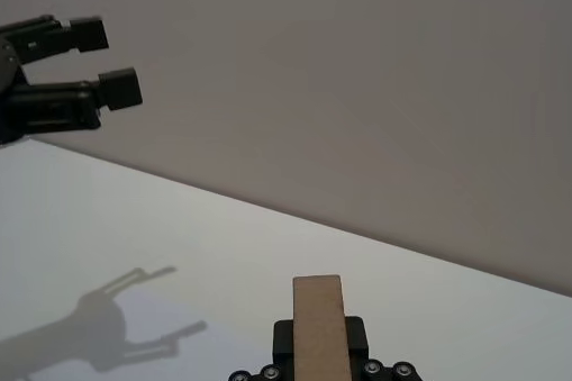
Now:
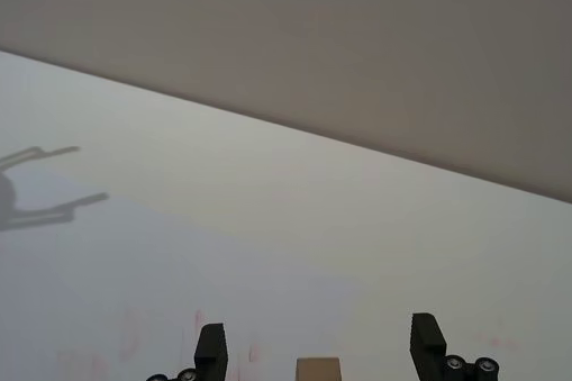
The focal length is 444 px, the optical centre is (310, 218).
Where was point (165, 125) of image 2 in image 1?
[249, 238]
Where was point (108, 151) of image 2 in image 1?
[200, 271]
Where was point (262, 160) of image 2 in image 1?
[342, 277]
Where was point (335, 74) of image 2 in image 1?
[410, 192]
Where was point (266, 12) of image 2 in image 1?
[343, 137]
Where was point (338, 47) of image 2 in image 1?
[413, 169]
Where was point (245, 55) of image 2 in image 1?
[322, 172]
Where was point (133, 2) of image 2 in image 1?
[218, 124]
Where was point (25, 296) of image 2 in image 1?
out of view
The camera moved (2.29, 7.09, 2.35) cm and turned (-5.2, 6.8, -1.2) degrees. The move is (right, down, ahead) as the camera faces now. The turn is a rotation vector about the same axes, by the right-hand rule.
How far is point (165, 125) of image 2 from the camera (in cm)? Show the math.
Match in image 1: (249, 238)
Lens distortion: small
Without the rotation = (249, 238) rotated by (5.2, -6.8, 1.2) degrees = (194, 196)
Disparity in y = 196 - 125 = 71 px
Pixels from centre = 196 - 218 = -22 px
Depth = (focal length * move down - pixels from centre * move ahead) / disparity = (444 * 7.09 - (-22) * 2.35) / 71 = (3147.96 - (-51.7)) / 71 = 3199.66 / 71 = 45.1 cm
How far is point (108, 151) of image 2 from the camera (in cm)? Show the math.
Match in image 1: (200, 271)
Lens distortion: small
Without the rotation = (200, 271) rotated by (5.2, -6.8, 1.2) degrees = (142, 229)
Disparity in y = 229 - 151 = 78 px
Pixels from centre = 229 - 218 = 11 px
Depth = (focal length * move down - pixels from centre * move ahead) / disparity = (444 * 7.09 - 11 * 2.35) / 78 = (3147.96 - 25.85) / 78 = 3122.11 / 78 = 40.0 cm
